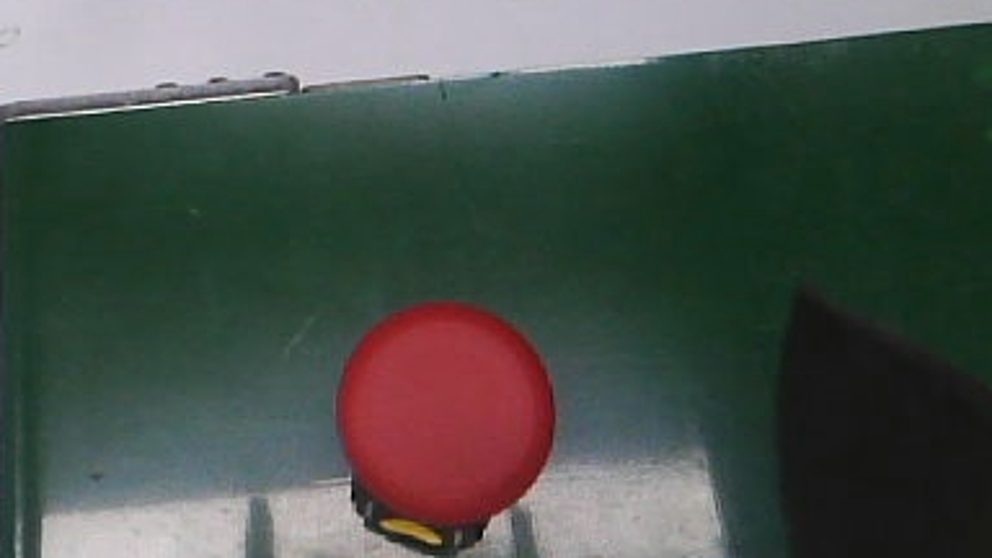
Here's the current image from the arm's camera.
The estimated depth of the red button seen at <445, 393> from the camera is 0.224 metres.
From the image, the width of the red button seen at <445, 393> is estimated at 0.038 metres.
